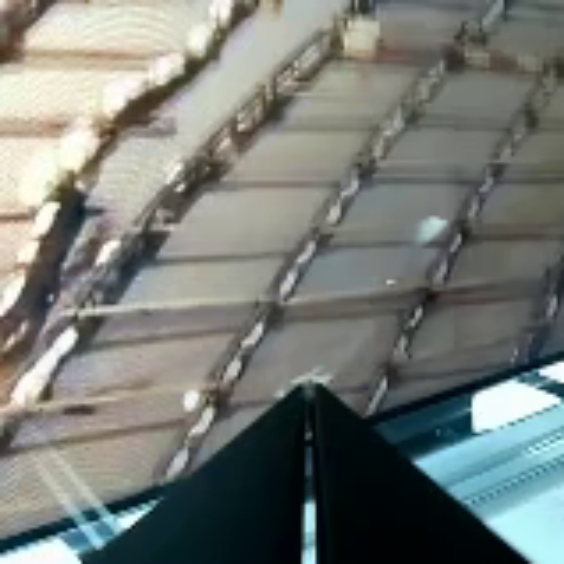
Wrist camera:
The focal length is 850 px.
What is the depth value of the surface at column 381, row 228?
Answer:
354 millimetres
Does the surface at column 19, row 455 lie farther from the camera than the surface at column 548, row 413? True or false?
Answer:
false
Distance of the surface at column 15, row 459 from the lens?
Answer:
286 millimetres
